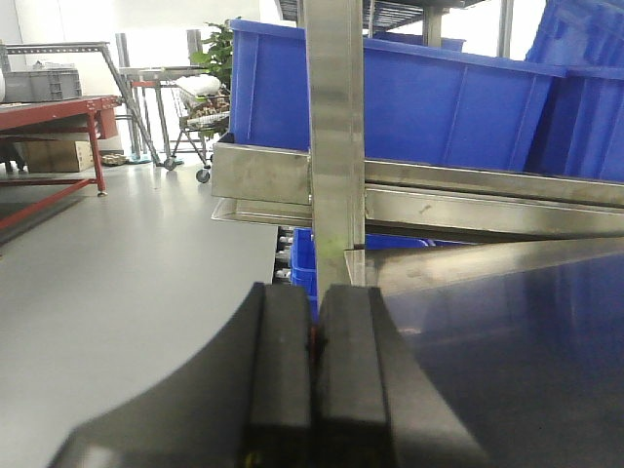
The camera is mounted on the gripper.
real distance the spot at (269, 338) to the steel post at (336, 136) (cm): 46.4
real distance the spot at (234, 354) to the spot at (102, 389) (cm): 142.5
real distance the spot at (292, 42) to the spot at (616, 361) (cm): 48.5
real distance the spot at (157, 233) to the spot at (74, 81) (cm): 136.7
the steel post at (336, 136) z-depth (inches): 21.3
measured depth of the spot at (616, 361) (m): 0.340
